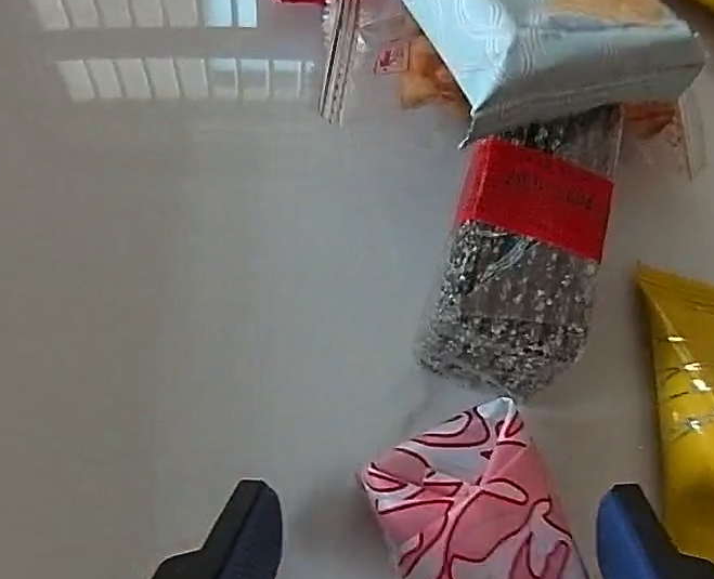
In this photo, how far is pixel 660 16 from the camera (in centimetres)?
11.6

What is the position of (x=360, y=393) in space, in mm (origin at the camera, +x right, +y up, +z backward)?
(1, -22, -138)

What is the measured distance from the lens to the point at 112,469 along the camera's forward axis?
128mm

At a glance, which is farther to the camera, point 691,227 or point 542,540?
point 691,227

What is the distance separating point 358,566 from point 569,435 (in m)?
0.054

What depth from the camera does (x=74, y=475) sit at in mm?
127

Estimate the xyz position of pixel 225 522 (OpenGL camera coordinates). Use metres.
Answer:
(-0.022, -0.037, -0.101)

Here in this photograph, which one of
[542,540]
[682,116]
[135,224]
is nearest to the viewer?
[542,540]

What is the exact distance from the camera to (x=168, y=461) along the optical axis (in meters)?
0.129

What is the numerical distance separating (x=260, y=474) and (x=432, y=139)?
0.089 meters

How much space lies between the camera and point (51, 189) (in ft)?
0.482

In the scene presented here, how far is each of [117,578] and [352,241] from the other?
89mm

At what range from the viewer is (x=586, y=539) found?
0.429 feet

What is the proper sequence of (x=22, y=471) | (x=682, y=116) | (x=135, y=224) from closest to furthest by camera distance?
1. (x=22, y=471)
2. (x=135, y=224)
3. (x=682, y=116)

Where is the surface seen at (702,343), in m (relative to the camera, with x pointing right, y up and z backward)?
(0.078, -0.012, -0.136)

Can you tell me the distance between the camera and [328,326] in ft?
0.466

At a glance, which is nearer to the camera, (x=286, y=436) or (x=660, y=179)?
(x=286, y=436)

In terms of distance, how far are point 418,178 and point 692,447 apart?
8.7 centimetres

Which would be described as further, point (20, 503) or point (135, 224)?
point (135, 224)

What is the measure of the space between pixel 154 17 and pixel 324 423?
0.386 ft

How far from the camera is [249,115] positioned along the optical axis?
0.518ft

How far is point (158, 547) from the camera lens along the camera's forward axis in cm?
12.4

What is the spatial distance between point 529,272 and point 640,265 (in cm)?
5.5
